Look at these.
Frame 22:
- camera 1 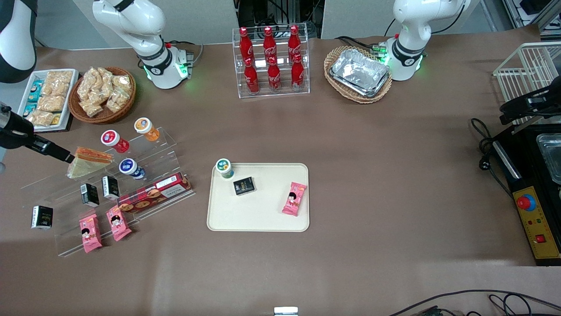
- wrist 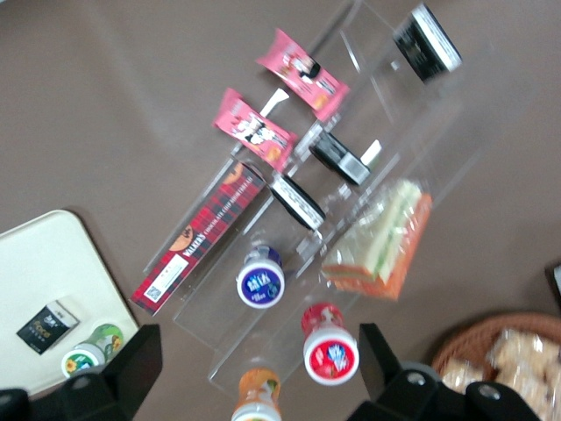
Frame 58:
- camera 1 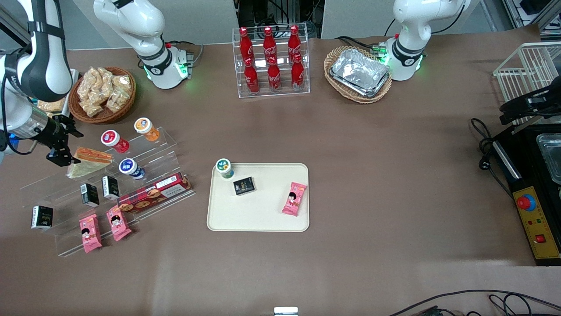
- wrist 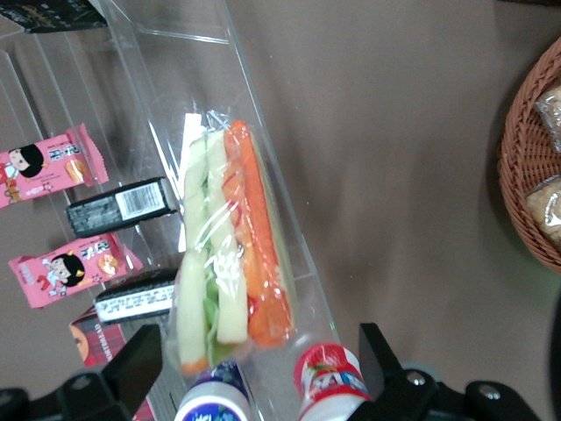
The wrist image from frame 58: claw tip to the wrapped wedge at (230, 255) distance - 3.8 centimeters
